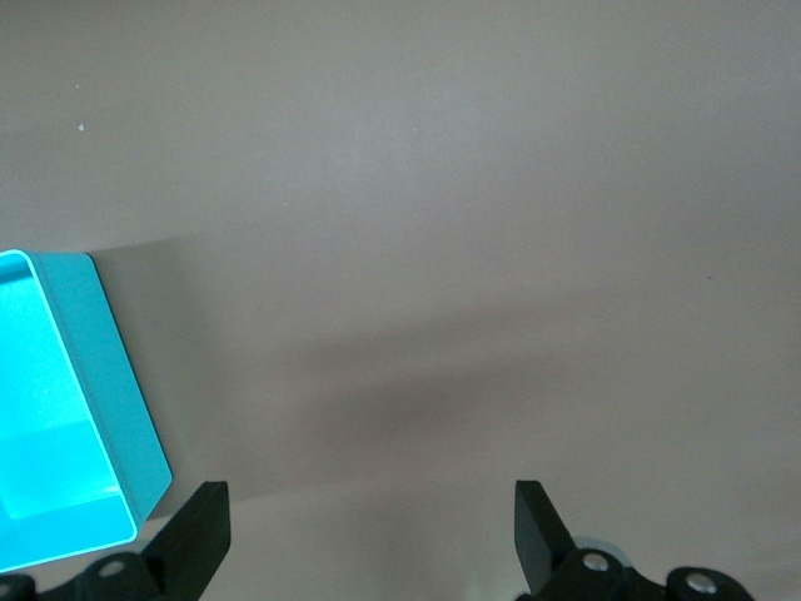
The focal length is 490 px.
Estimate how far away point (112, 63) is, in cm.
51.2
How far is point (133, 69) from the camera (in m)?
0.513
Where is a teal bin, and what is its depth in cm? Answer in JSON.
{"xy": [84, 470], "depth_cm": 60.9}
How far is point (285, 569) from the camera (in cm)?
63.6
